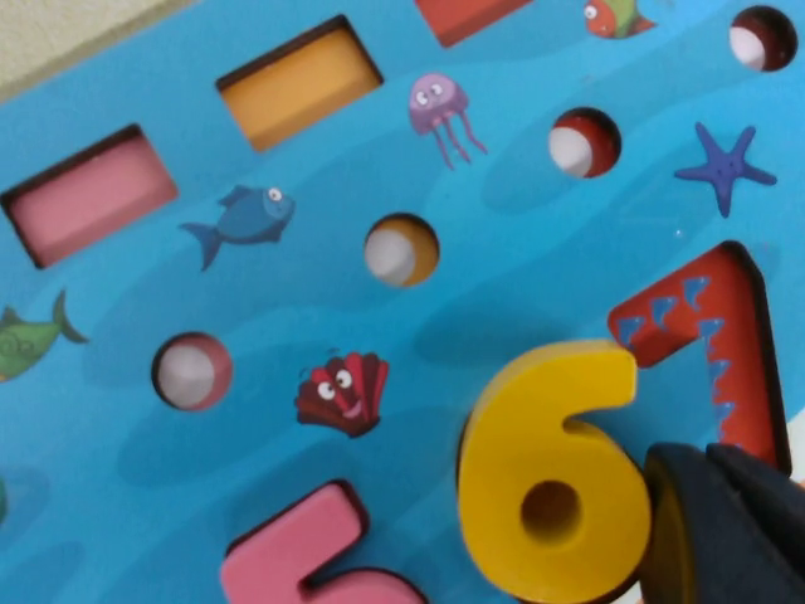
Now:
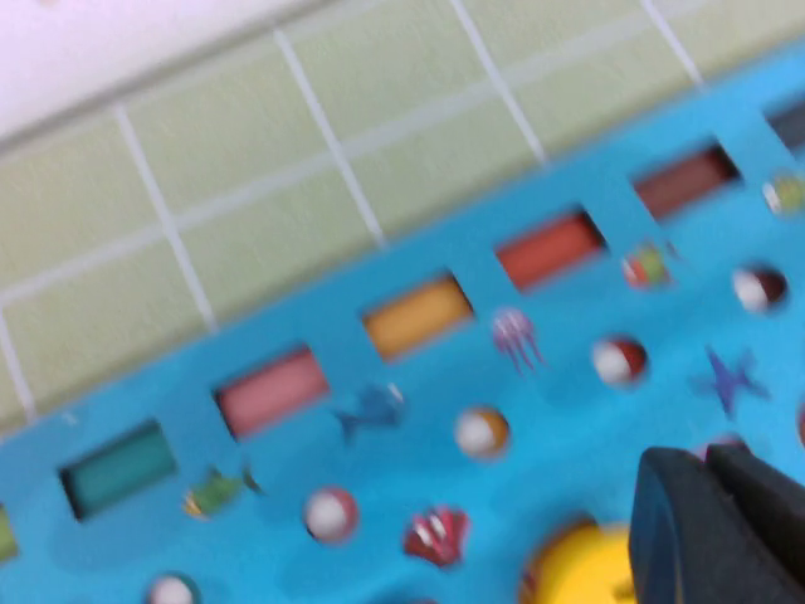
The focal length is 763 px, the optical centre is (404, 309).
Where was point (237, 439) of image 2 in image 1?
[42, 268]
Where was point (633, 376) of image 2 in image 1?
[601, 168]
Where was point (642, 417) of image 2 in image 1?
[612, 220]
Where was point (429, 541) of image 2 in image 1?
[334, 401]
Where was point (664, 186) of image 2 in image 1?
out of view
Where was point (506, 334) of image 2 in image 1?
[428, 109]
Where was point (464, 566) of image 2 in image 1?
[384, 432]
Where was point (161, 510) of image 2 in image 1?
out of view
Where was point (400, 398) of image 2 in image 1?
[283, 203]
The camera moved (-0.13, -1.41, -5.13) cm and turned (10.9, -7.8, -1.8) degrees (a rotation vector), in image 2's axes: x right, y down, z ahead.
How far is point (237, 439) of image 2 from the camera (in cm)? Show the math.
Match in image 1: (42, 268)
Lens distortion: small
With the camera's turn undone = (42, 268) rotated by (-10.9, 7.8, 1.8) degrees = (160, 403)
Disparity in x = 160 - 237 = -77 px
Pixels from centre = 160 - 404 = -244 px
Depth = (focal length * move right - pixels from centre * move ahead) / disparity = (763 * (-0.13) - (-244) * (-5.13)) / (-77) = (-99.19 - 1251.72) / (-77) = -1350.91 / (-77) = 17.5 cm
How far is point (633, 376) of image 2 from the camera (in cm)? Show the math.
Match in image 1: (601, 168)
Lens distortion: small
With the camera's turn undone = (601, 168) rotated by (-10.9, 7.8, 1.8) degrees = (715, 320)
Disparity in x = 715 - 633 = 82 px
Pixels from centre = 715 - 404 = 311 px
Depth = (focal length * move right - pixels from centre * move ahead) / disparity = (763 * (-0.13) - 311 * (-5.13)) / 82 = (-99.19 - (-1595.43)) / 82 = 1496.24 / 82 = 18.2 cm
